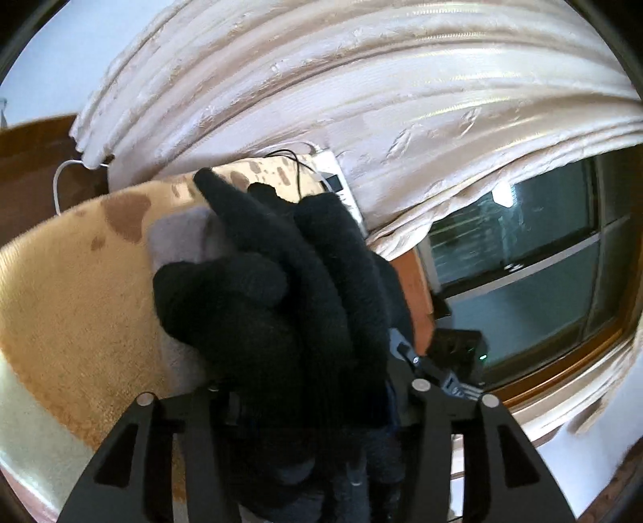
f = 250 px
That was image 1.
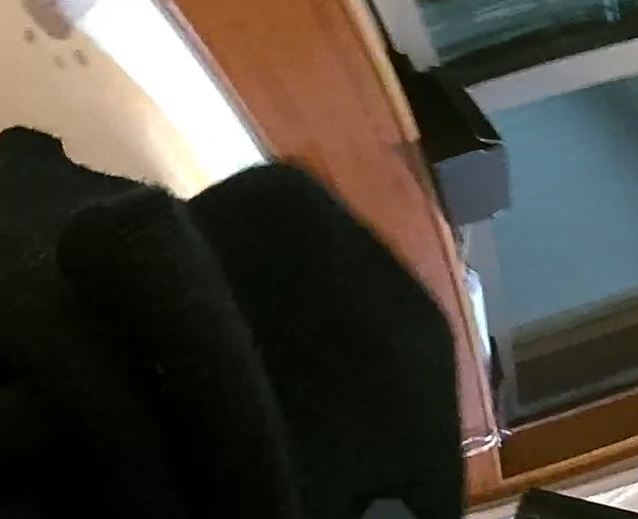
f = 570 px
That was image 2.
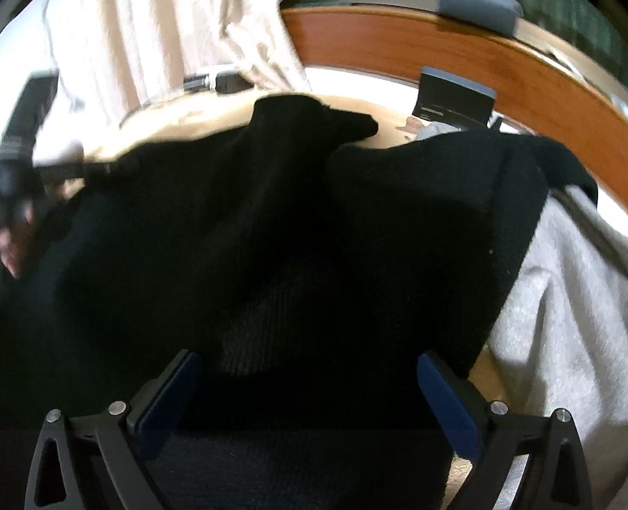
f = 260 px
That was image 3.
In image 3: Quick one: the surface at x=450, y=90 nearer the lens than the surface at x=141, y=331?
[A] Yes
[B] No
[B]
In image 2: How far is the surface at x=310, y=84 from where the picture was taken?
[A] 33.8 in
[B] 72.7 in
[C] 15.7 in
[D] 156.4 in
[C]
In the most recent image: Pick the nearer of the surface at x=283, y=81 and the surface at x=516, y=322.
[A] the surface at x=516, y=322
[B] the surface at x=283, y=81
[A]
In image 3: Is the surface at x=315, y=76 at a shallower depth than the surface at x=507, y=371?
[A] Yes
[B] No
[B]
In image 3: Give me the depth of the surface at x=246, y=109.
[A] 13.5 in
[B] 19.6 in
[A]
